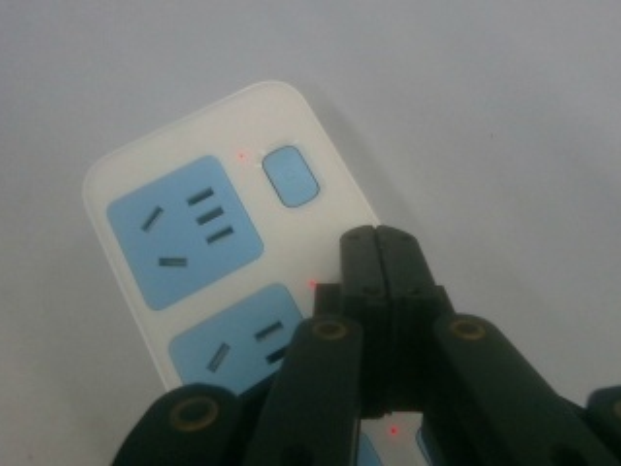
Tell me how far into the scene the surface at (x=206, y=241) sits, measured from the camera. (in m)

approx. 0.118 m

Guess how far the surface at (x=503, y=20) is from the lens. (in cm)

approx. 16.4 cm

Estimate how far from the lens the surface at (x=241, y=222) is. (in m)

approx. 0.119 m

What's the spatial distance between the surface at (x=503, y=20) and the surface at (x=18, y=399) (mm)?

approx. 221 mm

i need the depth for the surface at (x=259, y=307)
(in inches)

approx. 4.4 in

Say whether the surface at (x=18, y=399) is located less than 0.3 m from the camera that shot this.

yep

